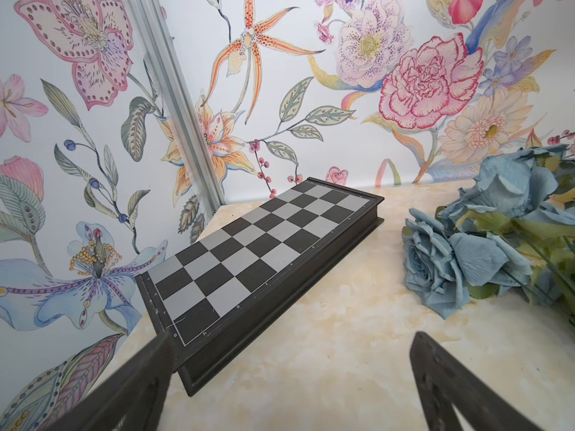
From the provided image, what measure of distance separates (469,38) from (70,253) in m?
0.62

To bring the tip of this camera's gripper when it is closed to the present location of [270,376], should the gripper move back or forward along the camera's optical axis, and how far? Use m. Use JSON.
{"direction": "forward", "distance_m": 0.121}

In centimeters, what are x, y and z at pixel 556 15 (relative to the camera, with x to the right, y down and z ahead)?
(38.4, -26.7, 32.9)

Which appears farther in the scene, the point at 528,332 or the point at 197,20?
the point at 197,20

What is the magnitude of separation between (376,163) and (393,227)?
6.59 inches

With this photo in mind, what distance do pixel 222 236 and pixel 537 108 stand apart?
0.54 meters

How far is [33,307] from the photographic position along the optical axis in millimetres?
265

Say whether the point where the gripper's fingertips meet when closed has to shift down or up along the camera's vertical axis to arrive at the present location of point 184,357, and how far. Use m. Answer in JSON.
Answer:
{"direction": "down", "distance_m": 0.063}

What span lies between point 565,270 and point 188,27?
1.872 ft

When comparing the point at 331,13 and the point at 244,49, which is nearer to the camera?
the point at 331,13

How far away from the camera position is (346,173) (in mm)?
494

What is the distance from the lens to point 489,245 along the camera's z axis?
193 millimetres

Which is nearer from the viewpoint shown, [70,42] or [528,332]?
[528,332]

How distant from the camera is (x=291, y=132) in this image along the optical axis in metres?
0.47

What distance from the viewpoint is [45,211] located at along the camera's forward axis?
0.28 meters

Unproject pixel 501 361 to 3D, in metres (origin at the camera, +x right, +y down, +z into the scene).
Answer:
(0.170, 0.108, 0.190)

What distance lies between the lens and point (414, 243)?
242 millimetres

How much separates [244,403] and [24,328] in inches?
9.53

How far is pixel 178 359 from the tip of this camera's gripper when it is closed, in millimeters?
157

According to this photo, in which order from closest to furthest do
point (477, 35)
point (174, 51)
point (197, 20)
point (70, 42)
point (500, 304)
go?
point (500, 304) → point (70, 42) → point (477, 35) → point (197, 20) → point (174, 51)

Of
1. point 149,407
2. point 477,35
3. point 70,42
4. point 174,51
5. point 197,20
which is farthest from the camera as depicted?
point 174,51

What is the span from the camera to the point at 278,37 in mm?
398

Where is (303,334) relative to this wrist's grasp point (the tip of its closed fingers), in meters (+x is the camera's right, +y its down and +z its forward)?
(0.013, 0.062, 0.147)

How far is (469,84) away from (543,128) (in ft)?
0.50

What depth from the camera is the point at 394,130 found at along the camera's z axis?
437 mm

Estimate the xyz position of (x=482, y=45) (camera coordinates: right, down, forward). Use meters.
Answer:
(0.299, -0.244, 0.358)

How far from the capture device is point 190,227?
1.638 ft
